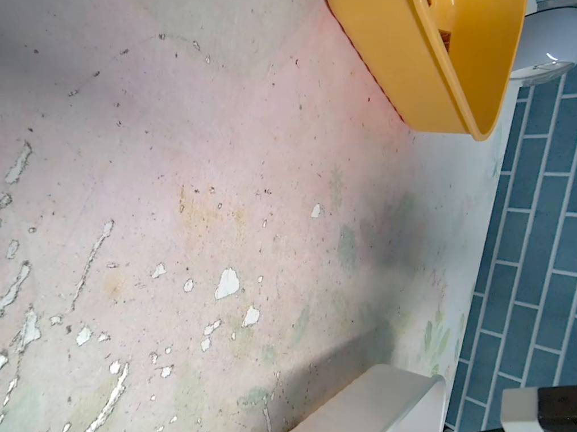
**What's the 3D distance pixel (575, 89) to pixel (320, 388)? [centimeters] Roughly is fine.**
Roughly 70 centimeters.

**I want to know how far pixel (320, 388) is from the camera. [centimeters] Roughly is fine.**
Roughly 34 centimeters.

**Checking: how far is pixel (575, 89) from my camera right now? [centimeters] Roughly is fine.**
Roughly 76 centimeters.

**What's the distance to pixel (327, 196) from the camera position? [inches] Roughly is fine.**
Roughly 12 inches.

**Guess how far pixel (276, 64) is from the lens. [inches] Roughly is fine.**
Roughly 10 inches.

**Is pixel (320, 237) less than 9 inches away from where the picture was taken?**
No.

